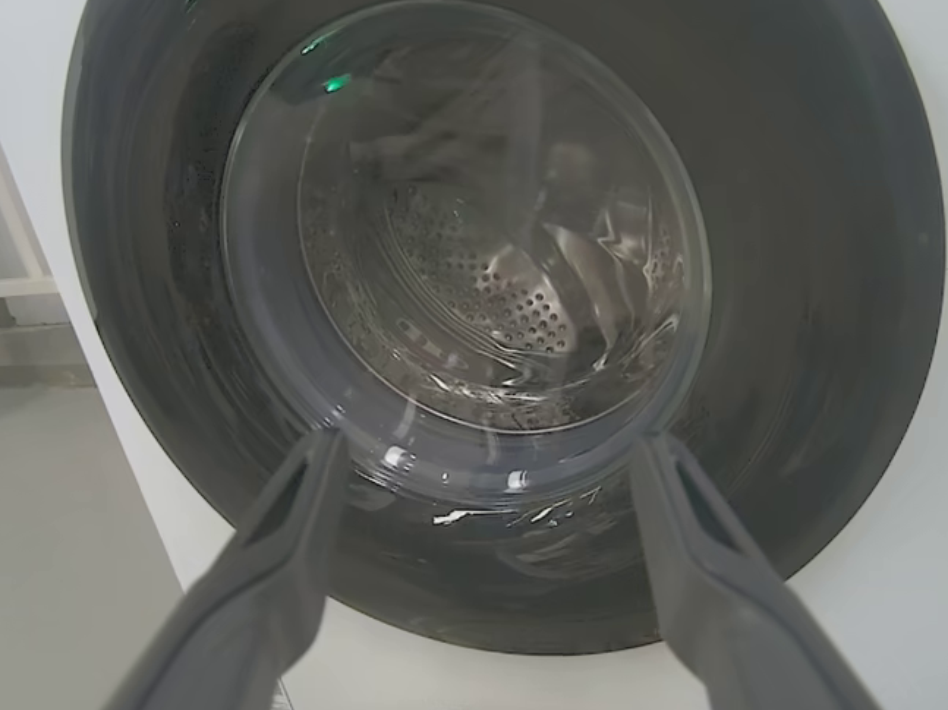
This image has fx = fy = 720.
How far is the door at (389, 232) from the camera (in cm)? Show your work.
True size ≈ 46.8 cm
Endpoints: (69, 232), (942, 232)
Apparent size = 942 - 69 = 873 px
Depth = focal length × true size / apparent size = 720 × 46.8 / 873 = 38.6 cm
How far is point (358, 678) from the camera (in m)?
0.602
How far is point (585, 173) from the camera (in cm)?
39.7
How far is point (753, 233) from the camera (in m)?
0.329
